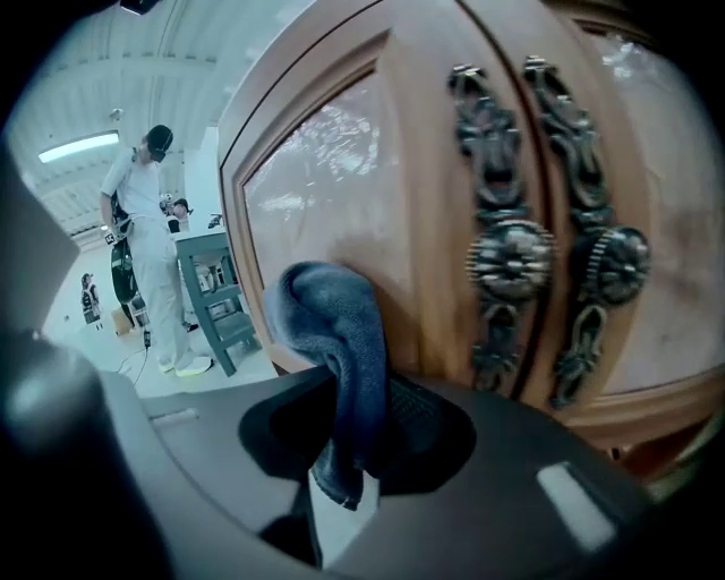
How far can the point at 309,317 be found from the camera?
92 mm

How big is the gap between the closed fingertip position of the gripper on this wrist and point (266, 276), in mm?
129

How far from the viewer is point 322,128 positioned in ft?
0.271

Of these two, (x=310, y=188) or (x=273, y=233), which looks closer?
(x=310, y=188)

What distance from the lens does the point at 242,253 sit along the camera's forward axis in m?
0.171

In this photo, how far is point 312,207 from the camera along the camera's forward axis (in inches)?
4.15

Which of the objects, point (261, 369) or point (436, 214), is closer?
point (436, 214)

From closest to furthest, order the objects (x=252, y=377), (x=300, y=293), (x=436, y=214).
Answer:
1. (x=436, y=214)
2. (x=300, y=293)
3. (x=252, y=377)

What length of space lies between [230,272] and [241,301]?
0.867 feet

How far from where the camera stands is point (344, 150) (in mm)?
80

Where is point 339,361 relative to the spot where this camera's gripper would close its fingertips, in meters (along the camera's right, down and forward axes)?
(-0.006, -0.010, -0.019)

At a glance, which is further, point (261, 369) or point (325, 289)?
point (261, 369)

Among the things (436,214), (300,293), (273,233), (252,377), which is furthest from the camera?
(252,377)

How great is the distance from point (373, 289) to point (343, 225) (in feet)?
0.137

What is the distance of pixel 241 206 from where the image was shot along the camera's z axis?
156 millimetres

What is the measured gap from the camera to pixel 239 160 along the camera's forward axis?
0.134 m

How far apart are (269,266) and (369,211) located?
0.125 m

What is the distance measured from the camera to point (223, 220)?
180mm

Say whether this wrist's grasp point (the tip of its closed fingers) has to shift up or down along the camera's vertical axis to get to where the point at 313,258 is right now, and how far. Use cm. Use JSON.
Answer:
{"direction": "up", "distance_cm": 7.0}

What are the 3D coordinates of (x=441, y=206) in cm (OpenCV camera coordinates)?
(3.3, -3.2, 6.5)

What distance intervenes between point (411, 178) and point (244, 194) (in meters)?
0.180

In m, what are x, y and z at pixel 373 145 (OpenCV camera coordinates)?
(0.005, -0.068, 0.071)

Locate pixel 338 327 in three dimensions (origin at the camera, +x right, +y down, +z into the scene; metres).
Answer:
(-0.014, 0.025, 0.092)

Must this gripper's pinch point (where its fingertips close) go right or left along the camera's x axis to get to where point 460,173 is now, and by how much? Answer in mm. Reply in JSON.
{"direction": "right", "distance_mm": 46}

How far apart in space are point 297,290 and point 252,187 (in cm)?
13.3

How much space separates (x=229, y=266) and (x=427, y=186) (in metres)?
1.578

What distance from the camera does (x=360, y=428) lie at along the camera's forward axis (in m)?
0.079
